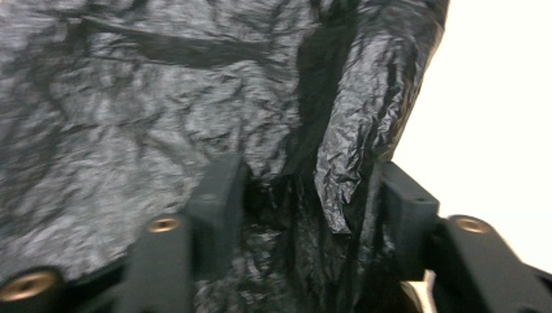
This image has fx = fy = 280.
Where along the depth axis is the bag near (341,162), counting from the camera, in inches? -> 3.6in.
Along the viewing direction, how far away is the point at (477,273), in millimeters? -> 55mm.
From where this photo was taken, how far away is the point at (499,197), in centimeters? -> 12.8cm.
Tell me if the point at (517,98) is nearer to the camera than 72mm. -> No.
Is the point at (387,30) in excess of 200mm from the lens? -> No.
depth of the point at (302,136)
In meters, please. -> 0.113m.
